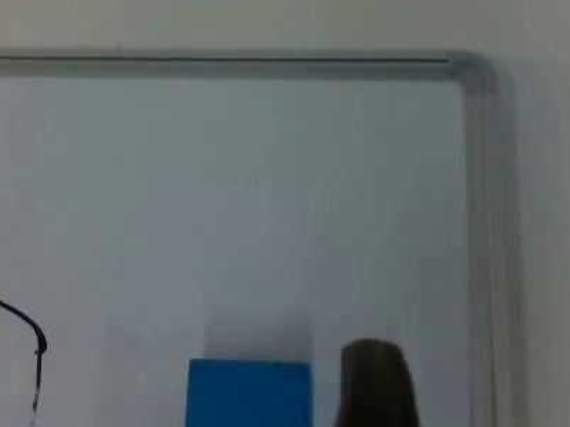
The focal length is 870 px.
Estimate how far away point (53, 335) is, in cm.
41.8
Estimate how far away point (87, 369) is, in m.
0.411
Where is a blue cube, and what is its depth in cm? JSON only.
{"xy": [250, 407], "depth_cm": 34.9}
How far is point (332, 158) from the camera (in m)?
0.437
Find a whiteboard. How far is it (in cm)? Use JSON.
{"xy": [170, 221], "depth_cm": 43.3}
